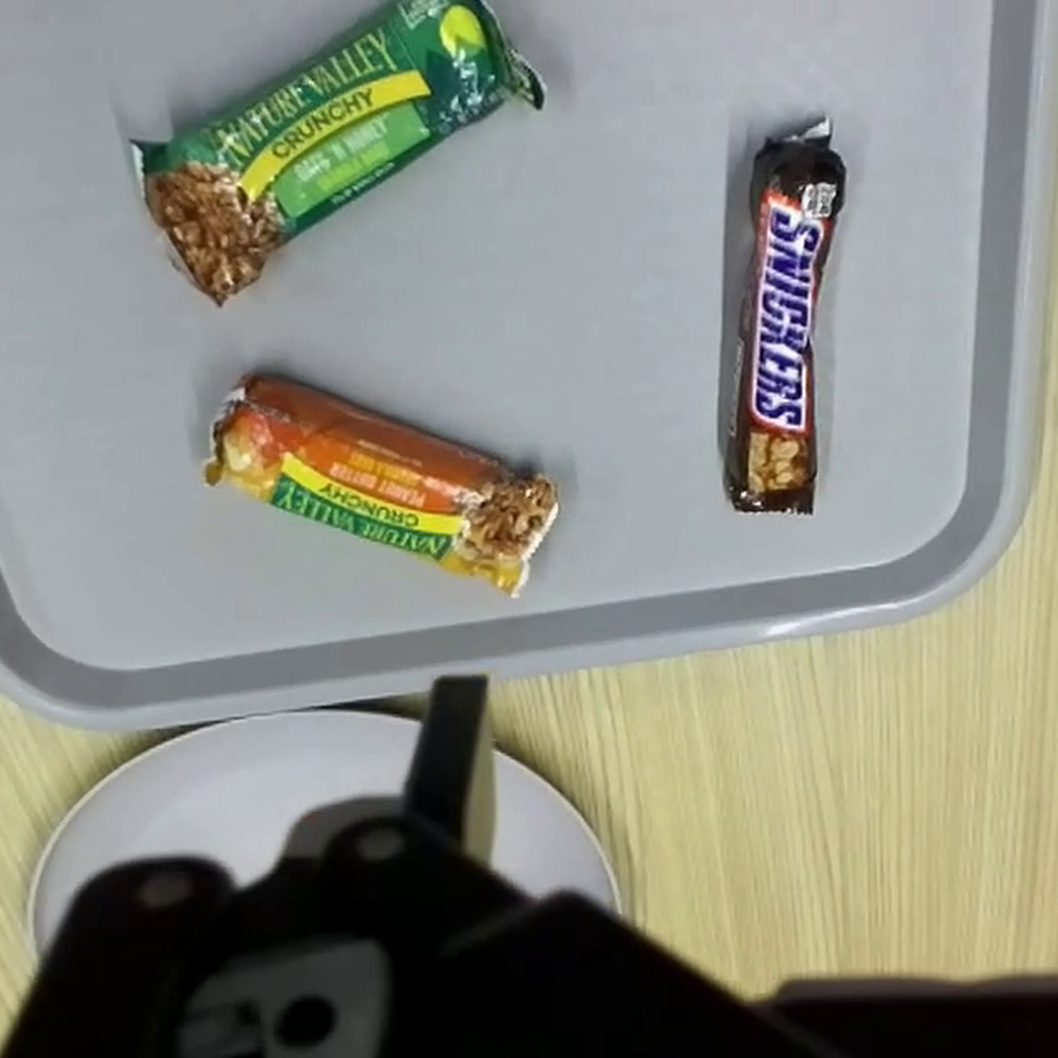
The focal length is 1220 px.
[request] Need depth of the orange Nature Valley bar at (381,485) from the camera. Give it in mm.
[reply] Around 428 mm.
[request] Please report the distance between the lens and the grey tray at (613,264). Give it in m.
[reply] Around 0.426 m.
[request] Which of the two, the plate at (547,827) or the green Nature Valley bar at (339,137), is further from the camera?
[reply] The plate.
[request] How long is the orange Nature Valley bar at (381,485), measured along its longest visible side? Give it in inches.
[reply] Around 4.8 in.
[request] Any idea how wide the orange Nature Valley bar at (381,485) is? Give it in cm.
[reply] Around 4.3 cm.
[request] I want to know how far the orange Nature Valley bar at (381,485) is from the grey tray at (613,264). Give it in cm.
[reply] Around 11.2 cm.
